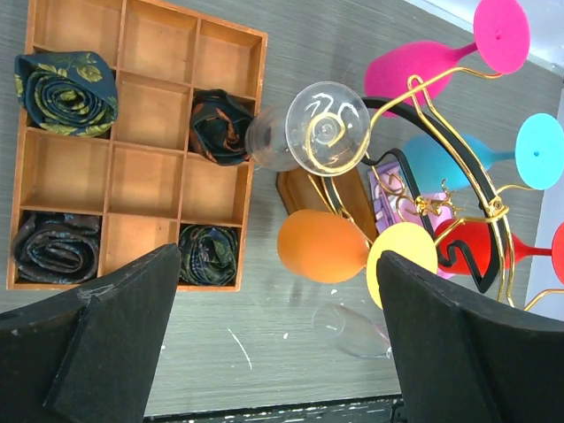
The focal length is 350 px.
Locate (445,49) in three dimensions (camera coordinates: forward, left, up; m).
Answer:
(0.381, -0.181, 0.179)

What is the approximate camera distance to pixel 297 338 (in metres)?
0.56

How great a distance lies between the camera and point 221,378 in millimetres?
516

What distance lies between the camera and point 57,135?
408 millimetres

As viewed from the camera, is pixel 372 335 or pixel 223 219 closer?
pixel 223 219

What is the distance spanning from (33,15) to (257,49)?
250 millimetres

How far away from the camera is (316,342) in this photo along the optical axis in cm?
57.4

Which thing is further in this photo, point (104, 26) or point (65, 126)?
point (104, 26)

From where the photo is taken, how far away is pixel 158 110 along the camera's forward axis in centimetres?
44.8

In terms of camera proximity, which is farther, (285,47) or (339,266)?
(285,47)

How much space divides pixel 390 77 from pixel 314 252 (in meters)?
0.24

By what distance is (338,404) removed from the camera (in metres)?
0.60

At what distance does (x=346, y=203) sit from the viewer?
1.824 feet

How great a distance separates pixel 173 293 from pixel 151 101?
372mm

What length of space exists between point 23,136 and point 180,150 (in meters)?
0.16

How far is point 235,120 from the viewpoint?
433 mm

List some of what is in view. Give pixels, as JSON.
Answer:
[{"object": "wine glass rack", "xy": [493, 211]}]

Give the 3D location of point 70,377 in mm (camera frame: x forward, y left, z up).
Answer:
(72, 45, -35)
